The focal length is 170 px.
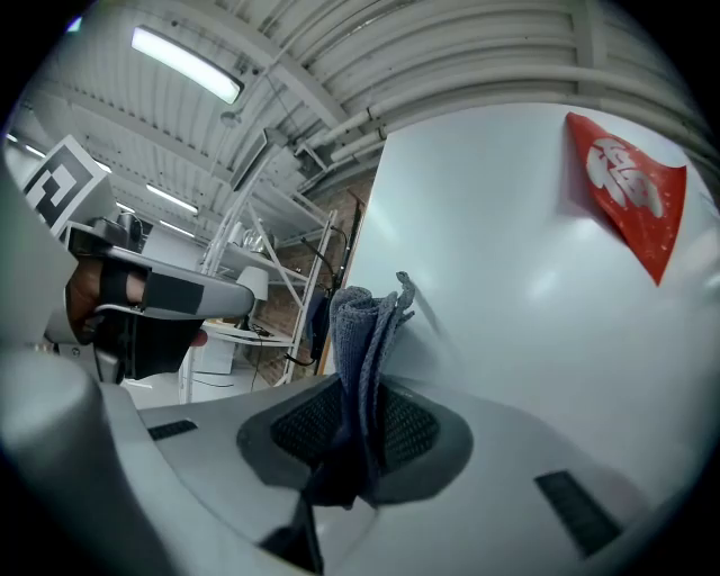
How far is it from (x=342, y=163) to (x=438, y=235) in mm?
1523

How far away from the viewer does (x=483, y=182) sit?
111mm

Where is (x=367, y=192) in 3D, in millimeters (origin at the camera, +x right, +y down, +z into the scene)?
(71, -756, 1197)

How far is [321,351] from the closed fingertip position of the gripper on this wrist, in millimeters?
574

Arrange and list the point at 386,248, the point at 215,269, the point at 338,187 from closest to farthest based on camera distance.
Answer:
1. the point at 386,248
2. the point at 215,269
3. the point at 338,187

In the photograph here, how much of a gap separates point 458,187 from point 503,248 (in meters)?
0.070

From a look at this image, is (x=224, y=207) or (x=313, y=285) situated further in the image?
(x=224, y=207)

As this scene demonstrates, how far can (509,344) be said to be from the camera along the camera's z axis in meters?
0.079

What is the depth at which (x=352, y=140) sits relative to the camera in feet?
3.811

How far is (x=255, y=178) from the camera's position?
721mm

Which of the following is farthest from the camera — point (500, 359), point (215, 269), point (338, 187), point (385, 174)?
point (338, 187)

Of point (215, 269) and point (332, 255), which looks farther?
point (332, 255)

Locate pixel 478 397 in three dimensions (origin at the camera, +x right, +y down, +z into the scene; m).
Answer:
(0.072, 0.064, 0.080)

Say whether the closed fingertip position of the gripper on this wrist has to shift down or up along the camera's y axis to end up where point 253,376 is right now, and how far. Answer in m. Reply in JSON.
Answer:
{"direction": "down", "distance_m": 0.645}

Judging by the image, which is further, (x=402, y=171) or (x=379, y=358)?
(x=402, y=171)

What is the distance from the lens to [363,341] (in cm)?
8.6

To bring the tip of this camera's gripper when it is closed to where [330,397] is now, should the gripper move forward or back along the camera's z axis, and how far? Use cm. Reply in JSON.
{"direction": "back", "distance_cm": 2.2}

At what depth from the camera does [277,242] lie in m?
1.122

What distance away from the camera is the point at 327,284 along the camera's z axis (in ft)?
3.734

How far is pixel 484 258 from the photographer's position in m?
0.100

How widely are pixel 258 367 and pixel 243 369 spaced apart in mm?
177

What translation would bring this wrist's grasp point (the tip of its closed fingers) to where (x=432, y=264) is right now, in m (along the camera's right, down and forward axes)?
(0.063, -0.073, 0.015)

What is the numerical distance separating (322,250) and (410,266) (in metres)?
1.065

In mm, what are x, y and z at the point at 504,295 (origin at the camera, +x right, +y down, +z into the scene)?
(92, 2, 87)

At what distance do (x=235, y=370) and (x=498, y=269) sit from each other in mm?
1647

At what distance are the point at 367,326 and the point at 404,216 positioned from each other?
0.116m

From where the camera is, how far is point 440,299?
11.1cm
